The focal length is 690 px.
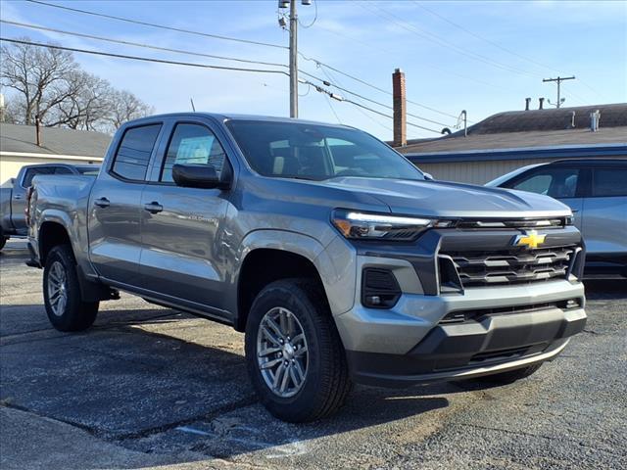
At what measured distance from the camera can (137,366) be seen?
5828 mm

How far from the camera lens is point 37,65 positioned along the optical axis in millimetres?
62688

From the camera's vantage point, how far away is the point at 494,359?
4.09m

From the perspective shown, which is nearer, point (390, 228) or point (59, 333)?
point (390, 228)

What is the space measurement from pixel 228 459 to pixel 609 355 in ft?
11.7

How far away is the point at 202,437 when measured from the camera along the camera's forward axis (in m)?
4.16

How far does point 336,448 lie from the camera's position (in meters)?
3.87

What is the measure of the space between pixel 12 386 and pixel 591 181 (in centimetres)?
726

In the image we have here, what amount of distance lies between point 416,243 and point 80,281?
13.9 ft

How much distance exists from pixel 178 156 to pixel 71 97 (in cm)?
6523

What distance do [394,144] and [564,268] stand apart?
2580 cm

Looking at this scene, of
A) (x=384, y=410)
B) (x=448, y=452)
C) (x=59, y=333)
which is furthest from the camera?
(x=59, y=333)

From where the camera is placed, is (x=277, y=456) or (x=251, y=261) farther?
(x=251, y=261)

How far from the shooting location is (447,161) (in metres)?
20.4

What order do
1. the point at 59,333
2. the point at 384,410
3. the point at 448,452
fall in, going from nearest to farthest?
the point at 448,452 → the point at 384,410 → the point at 59,333

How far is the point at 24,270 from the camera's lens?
513 inches

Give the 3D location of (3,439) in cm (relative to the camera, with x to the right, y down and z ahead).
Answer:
(-192, 126, 426)

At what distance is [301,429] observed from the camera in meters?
4.20

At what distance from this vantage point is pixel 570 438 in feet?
12.9

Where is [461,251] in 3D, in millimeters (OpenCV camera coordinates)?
(835, 91, 3877)

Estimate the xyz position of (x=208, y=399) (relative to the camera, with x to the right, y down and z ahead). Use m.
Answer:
(-0.75, 1.16, 4.88)

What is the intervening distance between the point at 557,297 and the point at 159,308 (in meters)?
5.63
